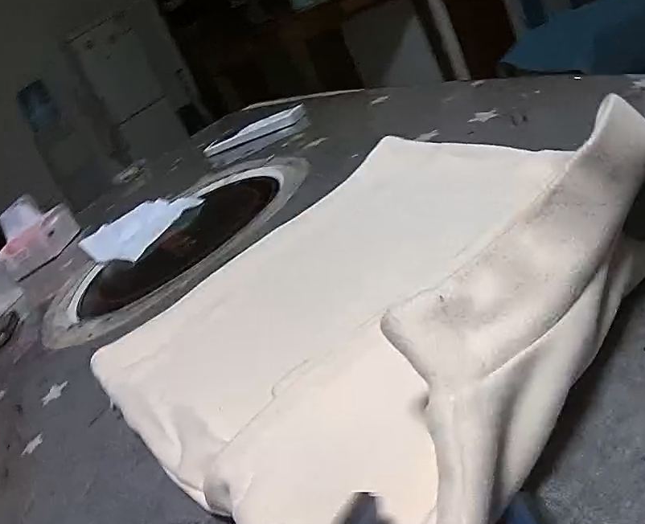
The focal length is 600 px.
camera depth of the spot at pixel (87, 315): 0.531 meters.
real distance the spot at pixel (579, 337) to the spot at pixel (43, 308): 0.613 meters.
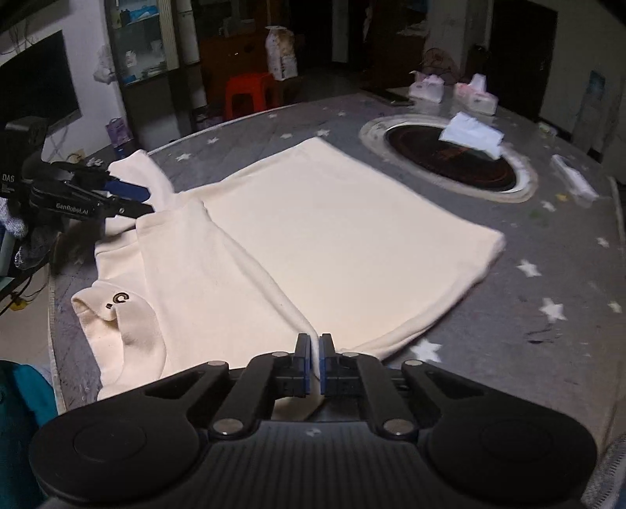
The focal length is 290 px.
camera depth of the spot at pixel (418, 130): 0.462 meters.
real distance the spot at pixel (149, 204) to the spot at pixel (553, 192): 0.578 meters.
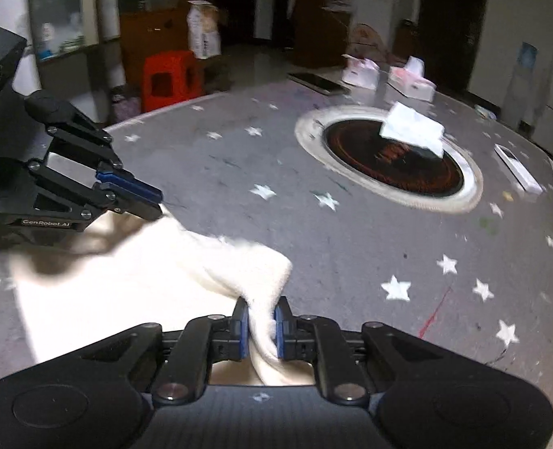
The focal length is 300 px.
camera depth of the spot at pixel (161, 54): 1.719 meters.
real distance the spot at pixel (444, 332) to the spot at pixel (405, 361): 0.181 meters.
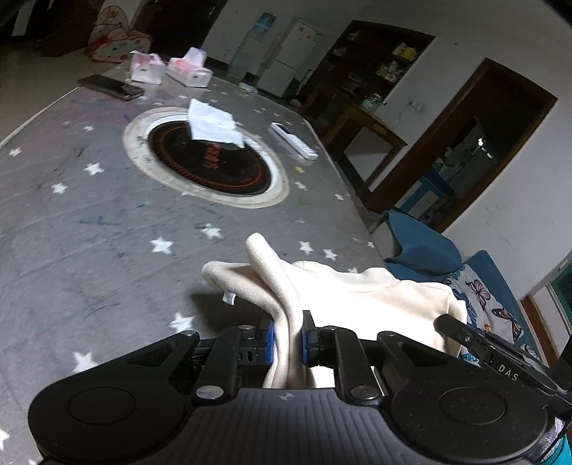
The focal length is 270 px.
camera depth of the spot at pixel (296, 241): 0.382 meters.
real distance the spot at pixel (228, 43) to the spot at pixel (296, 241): 4.648 meters.
